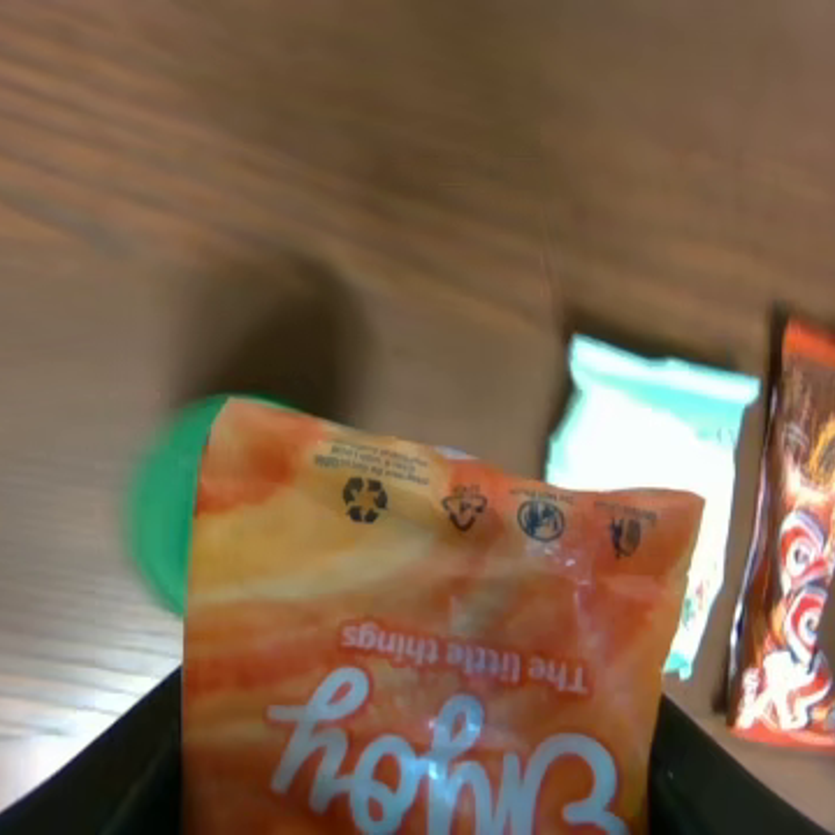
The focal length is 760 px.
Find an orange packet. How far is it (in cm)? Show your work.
Position in the image: (434, 599)
Endpoints: (189, 612), (659, 697)
Size in the image = √((659 - 189)² + (697 - 612)²) = 478 px
Physical size ≈ 4.5 cm
Depth = focal length · physical size / size in the image = 760 · 4.5 / 478 = 7.2 cm
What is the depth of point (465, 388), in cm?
30.4
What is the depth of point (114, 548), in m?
0.283
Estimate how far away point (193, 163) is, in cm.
28.2
